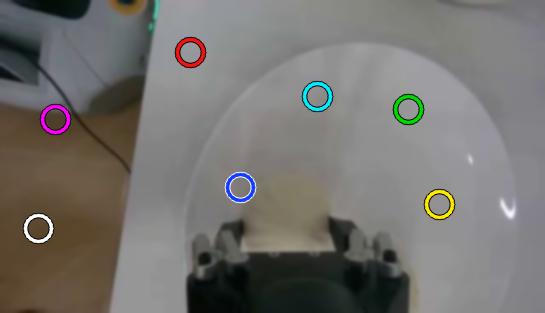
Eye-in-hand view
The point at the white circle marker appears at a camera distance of 84.6 centimetres.
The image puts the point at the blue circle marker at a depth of 23.0 centimetres.
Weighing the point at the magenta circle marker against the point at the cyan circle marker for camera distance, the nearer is the point at the cyan circle marker.
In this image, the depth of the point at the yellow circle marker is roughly 27.3 centimetres.
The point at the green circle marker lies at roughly 25.7 centimetres from the camera.
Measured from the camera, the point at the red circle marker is 22.8 centimetres away.
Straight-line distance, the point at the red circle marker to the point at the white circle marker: 94.4 centimetres.
